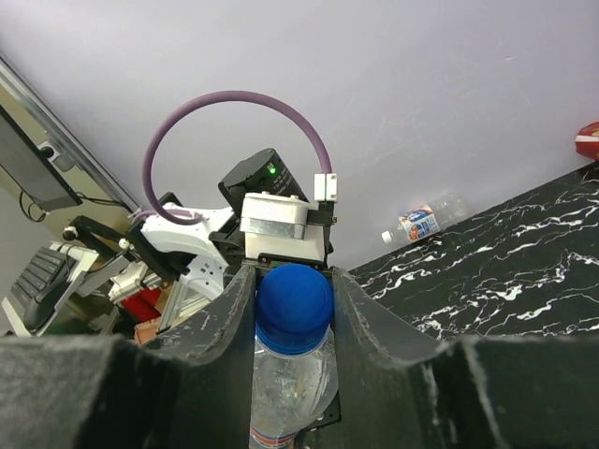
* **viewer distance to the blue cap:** 13.6 centimeters
